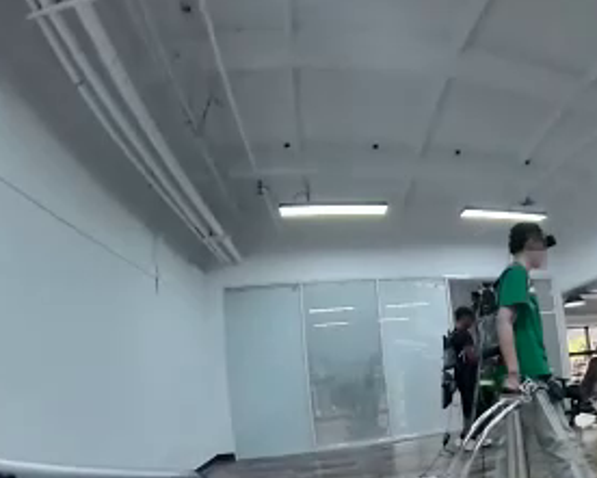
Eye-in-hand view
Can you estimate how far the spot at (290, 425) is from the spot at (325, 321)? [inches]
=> Close to 61.1 in.
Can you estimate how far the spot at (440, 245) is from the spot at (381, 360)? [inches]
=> Close to 80.4 in.
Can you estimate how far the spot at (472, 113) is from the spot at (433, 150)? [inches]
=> Close to 30.5 in.
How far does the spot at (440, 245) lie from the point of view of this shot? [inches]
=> I'd estimate 192.4 in.
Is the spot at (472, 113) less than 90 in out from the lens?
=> No
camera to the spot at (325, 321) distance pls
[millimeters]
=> Estimated at 4649 mm.
